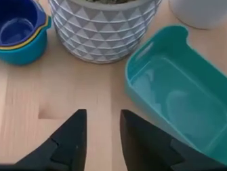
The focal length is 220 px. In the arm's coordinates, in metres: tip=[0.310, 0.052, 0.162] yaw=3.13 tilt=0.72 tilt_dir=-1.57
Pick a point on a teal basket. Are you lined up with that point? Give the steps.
Teal basket: at (193, 101)
Spot straight below the gripper: (95, 149)
Gap right in the image ≈ 0.129 m
Gap up in the image ≈ 0.061 m
Image right, in the arm's axes = (cos(yaw), sin(yaw)) = (cos(3.13), sin(3.13)) = (-1.000, 0.012)
Image up, in the arm's axes = (-sin(yaw), cos(yaw)) = (-0.012, -1.000)
Move = gap right × image right + gap up × image up = 0.129 × (-1.000, 0.012) + 0.061 × (-0.012, -1.000) = (-0.130, -0.059) m
Target = tip + move = (0.310, 0.052) + (-0.130, -0.059) = (0.180, -0.007) m
Length of the move = √((-0.130)² + (-0.059)²) = 0.143 m
Lined up (within 0.02 m)? 0.143 ≥ 0.02, so no
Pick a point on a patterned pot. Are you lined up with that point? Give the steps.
Patterned pot: at (105, 10)
Spot straight below the gripper: (95, 149)
Gap right in the image ≈ 0.007 m
Gap up in the image ≈ 0.105 m
Image right, in the arm's axes = (cos(yaw), sin(yaw)) = (cos(3.13), sin(3.13)) = (-1.000, 0.012)
Image up, in the arm's axes = (-sin(yaw), cos(yaw)) = (-0.012, -1.000)
Move = gap right × image right + gap up × image up = 0.007 × (-1.000, 0.012) + 0.105 × (-0.012, -1.000) = (-0.008, -0.105) m
Target = tip + move = (0.310, 0.052) + (-0.008, -0.105) = (0.302, -0.053) m
Length of the move = √((-0.008)² + (-0.105)²) = 0.105 m
Lined up (within 0.02 m)? 0.105 ≥ 0.02, so no
